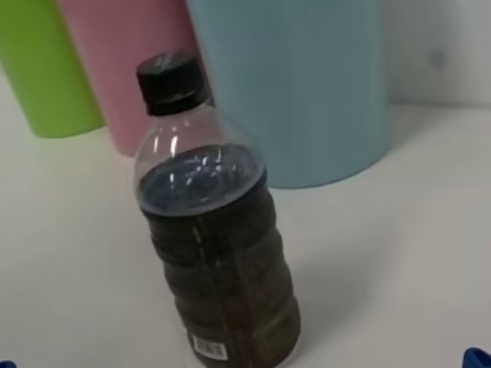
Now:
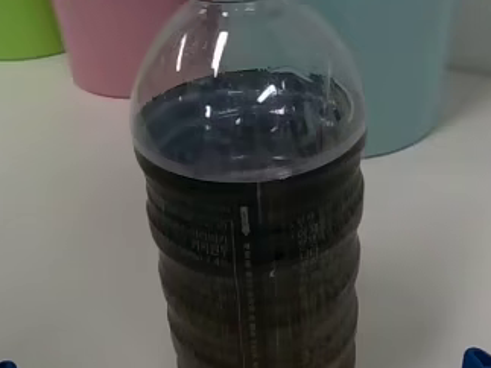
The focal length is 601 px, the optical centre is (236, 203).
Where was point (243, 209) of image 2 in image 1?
[194, 228]
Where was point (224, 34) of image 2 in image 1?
[175, 137]
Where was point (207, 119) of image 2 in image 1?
[171, 182]
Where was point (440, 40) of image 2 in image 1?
[370, 92]
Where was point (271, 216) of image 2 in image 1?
[211, 231]
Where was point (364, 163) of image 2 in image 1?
[327, 188]
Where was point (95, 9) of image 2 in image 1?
[122, 95]
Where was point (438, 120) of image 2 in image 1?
[387, 148]
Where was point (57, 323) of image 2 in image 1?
[112, 320]
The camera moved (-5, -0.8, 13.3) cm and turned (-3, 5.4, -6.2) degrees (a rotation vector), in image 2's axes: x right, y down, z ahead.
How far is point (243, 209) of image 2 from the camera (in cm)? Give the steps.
Same point in image 1: (194, 228)
Lens distortion: small
Corrected for the turn = (194, 228) rotated by (3, -5.4, 6.2) degrees = (136, 189)
Parallax in x = 136 - 243 = -107 px
Pixels from centre = 136 - 236 = -100 px
Depth = (focal length * move right - pixels from centre * move ahead) / parallax = (601 * (-5) - (-100) * 13.3) / (-107) = (-3005 - (-1330)) / (-107) = -1675 / (-107) = 15.7 cm
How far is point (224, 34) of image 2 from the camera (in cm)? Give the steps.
Same point in image 1: (175, 137)
Lens distortion: small
Corrected for the turn = (175, 137) rotated by (3, -5.4, 6.2) degrees = (126, 94)
Parallax in x = 126 - 224 = -98 px
Pixels from centre = 126 - 236 = -110 px
Depth = (focal length * move right - pixels from centre * move ahead) / parallax = (601 * (-5) - (-110) * 13.3) / (-98) = (-3005 - (-1463)) / (-98) = -1542 / (-98) = 15.7 cm
